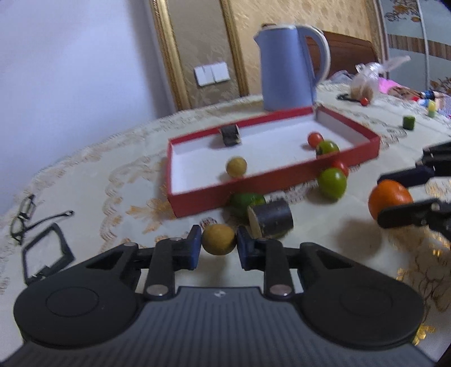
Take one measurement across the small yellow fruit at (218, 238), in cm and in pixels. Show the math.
Real span ≈ 2.2 cm
Edge pixels: (217, 255), (220, 223)
Span in the image = √((220 − 217)² + (255 − 223)²) = 32 px
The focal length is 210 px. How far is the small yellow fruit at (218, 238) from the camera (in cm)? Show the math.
Depth = focal length × real span / span in the image = 210 × 2.2 / 32 = 14.4 cm
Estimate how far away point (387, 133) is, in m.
0.32
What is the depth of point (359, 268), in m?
0.06
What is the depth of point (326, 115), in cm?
38.1
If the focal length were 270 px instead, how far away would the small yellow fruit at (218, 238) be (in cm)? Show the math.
Depth = focal length × real span / span in the image = 270 × 2.2 / 32 = 18.6 cm
